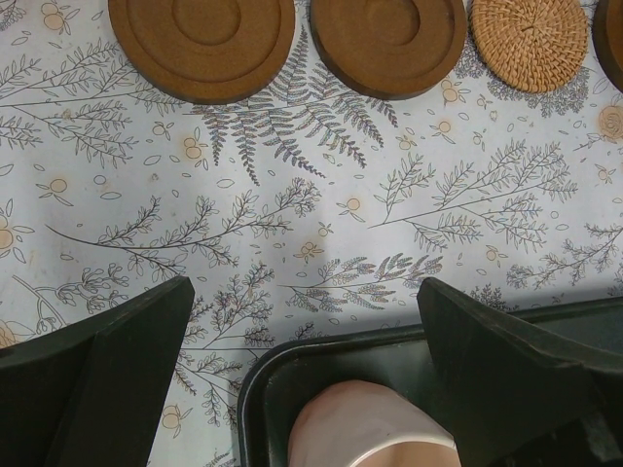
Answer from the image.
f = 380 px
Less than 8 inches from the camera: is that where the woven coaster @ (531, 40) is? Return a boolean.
false
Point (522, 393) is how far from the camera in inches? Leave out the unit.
3
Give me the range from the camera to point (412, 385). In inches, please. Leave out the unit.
10
